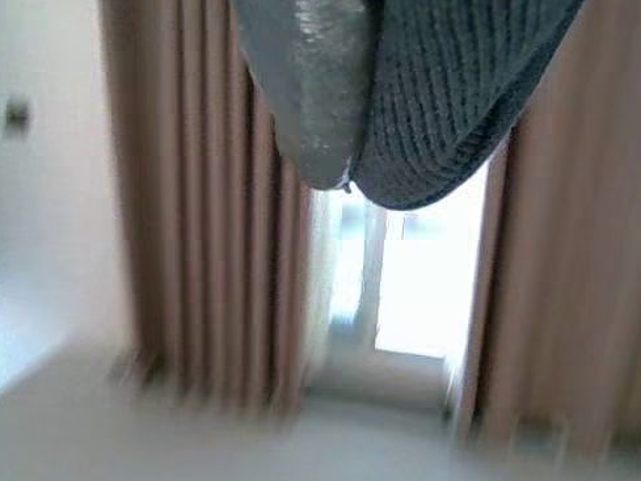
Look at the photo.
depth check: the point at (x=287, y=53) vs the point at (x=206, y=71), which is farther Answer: point at (x=206, y=71)
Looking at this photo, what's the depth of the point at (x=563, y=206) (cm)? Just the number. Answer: 108.5
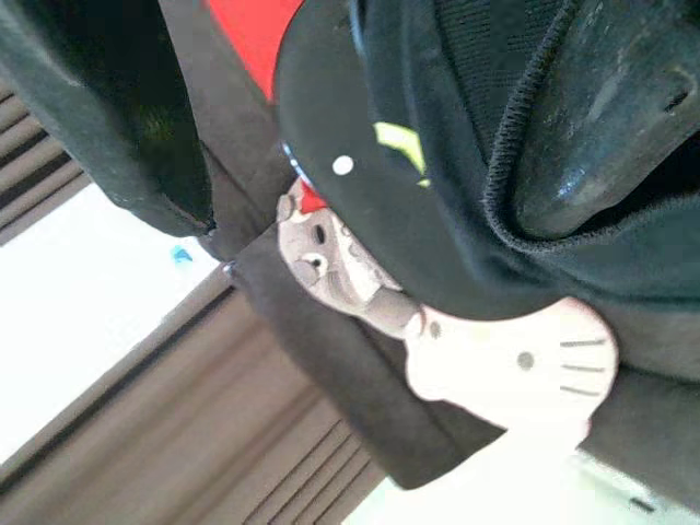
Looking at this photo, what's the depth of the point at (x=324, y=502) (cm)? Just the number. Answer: 132.9
